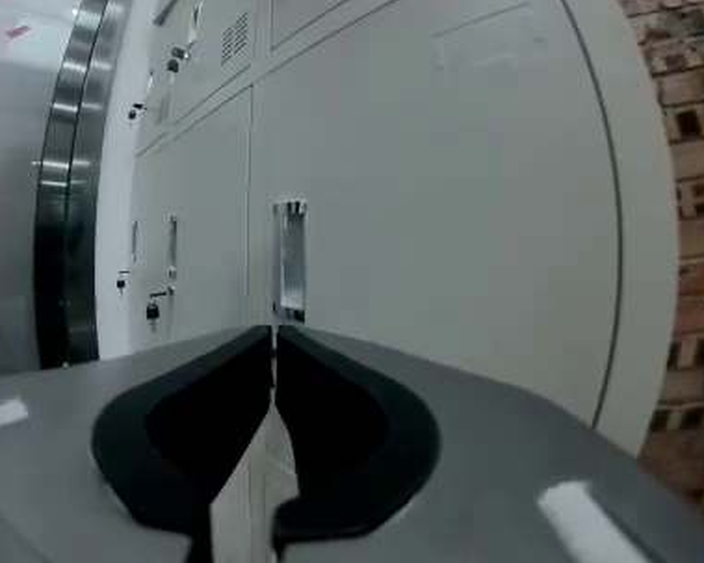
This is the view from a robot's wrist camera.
nearest to cam (the handle at (290, 261)|the spot at pixel (95, 240)): the handle at (290, 261)
